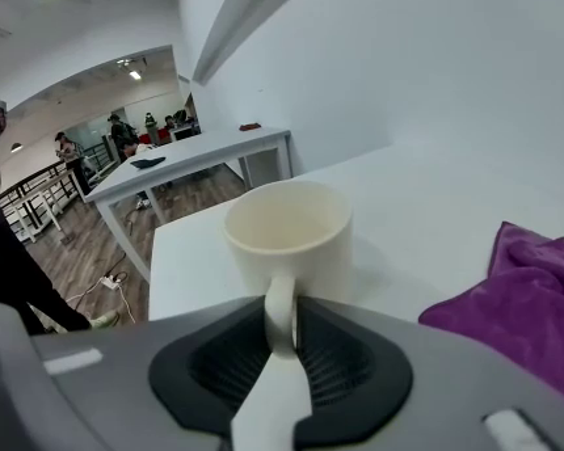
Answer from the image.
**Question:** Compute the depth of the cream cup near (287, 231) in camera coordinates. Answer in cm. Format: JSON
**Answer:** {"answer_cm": 15.2}

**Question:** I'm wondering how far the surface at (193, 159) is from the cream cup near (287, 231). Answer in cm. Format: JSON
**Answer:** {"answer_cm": 80.0}

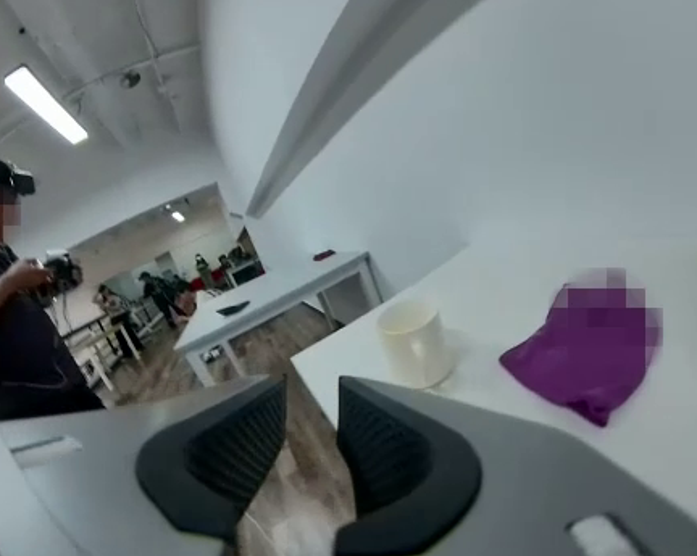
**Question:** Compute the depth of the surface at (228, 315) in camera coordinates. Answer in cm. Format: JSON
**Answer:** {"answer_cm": 104.9}

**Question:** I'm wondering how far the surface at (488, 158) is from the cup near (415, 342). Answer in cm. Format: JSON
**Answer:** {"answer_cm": 51.3}

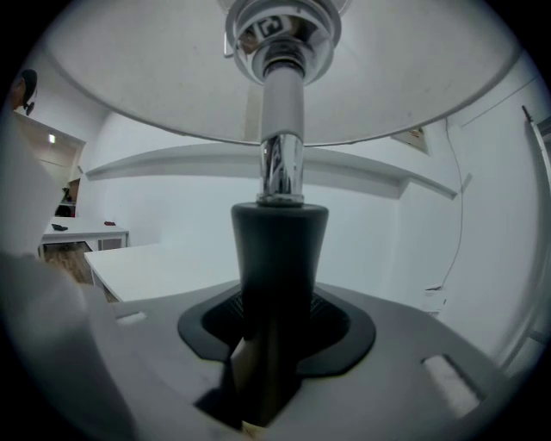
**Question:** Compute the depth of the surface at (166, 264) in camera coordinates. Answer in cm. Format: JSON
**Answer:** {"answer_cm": 58.8}

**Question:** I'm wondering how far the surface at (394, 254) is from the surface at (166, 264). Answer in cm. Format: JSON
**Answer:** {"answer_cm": 143.3}

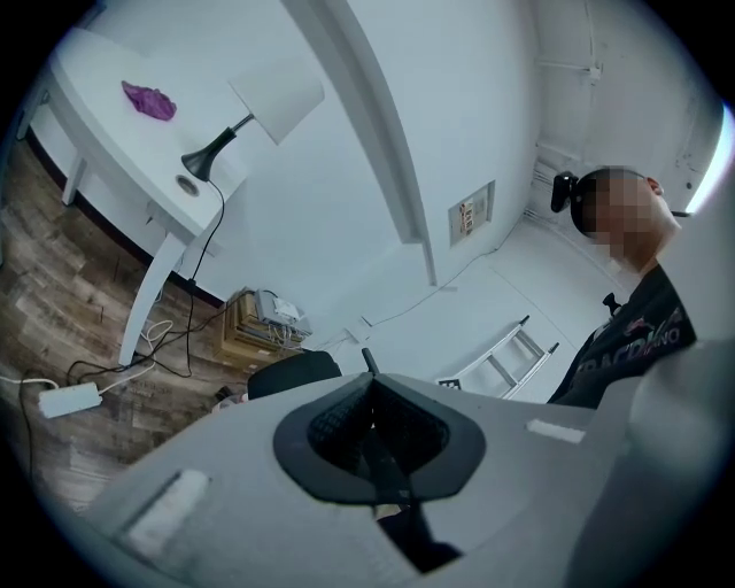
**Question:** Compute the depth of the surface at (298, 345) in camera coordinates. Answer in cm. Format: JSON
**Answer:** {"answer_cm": 110.8}

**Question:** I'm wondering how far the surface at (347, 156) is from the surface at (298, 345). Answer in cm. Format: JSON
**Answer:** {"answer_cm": 116.6}

